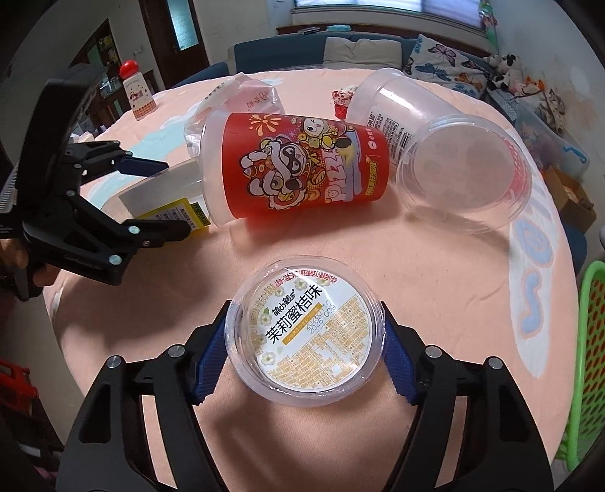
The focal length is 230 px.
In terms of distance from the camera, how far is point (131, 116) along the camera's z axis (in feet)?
1.737

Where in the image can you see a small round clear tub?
[303,337]

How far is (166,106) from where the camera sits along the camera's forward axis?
0.475 metres

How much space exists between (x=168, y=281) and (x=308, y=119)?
0.497 feet

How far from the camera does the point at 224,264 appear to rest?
0.157 meters

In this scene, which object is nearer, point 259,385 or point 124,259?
point 259,385

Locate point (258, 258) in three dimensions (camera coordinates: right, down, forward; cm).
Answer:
(-3.2, 1.0, 15.7)

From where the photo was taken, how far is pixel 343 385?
0.263 feet

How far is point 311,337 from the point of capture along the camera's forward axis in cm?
9.3

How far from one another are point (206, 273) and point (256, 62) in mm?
2195

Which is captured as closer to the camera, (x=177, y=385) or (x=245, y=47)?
(x=177, y=385)

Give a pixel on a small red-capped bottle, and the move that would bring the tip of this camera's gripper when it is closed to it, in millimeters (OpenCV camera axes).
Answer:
(137,95), offset (-456, -442, 282)

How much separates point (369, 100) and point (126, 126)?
2.318ft

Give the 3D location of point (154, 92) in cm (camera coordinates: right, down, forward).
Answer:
(-201.6, -204.6, 214.5)

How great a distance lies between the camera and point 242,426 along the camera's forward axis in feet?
0.307

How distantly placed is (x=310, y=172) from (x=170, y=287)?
0.127 m

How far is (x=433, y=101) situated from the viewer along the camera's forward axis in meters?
0.132

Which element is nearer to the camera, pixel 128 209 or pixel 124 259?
pixel 124 259

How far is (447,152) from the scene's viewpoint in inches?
4.22
